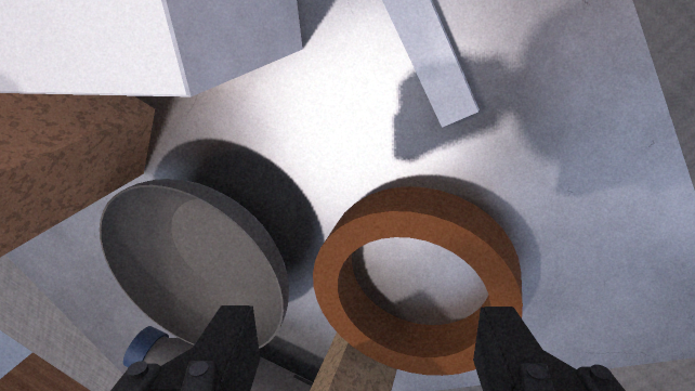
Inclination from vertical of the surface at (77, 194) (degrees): 0
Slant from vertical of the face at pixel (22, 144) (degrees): 0
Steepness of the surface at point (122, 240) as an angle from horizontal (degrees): 65
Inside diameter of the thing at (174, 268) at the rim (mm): 112
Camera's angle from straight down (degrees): 34
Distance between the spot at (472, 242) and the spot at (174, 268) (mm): 193
